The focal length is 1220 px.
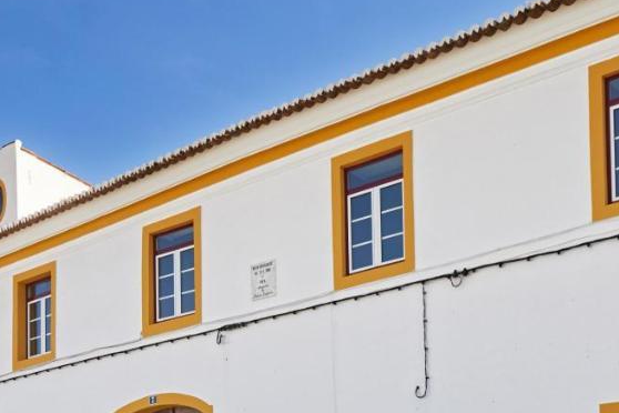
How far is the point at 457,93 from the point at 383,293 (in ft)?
8.39

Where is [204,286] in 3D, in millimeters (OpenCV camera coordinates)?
(-1501, 1156, 17533)

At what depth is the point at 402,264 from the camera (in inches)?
577

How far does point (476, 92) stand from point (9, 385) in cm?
1110

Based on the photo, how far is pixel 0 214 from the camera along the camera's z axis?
1018 inches

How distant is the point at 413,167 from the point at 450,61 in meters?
1.35

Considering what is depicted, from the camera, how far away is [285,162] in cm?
1647

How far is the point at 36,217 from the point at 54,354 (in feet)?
7.68

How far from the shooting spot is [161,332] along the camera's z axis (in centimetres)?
1820

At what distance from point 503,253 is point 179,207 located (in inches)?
251

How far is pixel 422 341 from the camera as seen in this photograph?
46.6ft

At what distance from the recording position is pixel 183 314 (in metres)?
18.0

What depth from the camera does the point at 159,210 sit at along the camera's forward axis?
1868 centimetres

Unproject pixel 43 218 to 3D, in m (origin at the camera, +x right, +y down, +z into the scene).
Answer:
(-4.47, 0.20, 20.73)

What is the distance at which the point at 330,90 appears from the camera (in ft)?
50.8

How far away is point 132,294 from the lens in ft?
62.1

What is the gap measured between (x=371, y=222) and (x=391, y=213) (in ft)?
1.15

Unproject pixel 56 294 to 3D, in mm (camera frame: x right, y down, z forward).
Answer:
(-4259, 1487, 20612)
